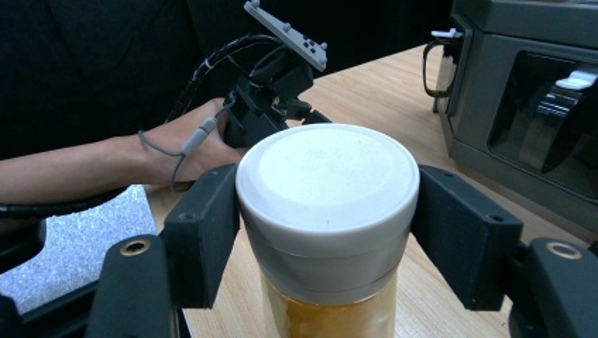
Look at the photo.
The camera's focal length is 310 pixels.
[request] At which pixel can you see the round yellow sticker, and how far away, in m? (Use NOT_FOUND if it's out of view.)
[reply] NOT_FOUND
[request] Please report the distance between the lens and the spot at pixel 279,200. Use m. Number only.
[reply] 0.074
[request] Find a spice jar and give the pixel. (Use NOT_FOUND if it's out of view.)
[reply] 327,175
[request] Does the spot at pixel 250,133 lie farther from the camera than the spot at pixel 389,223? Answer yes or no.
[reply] yes
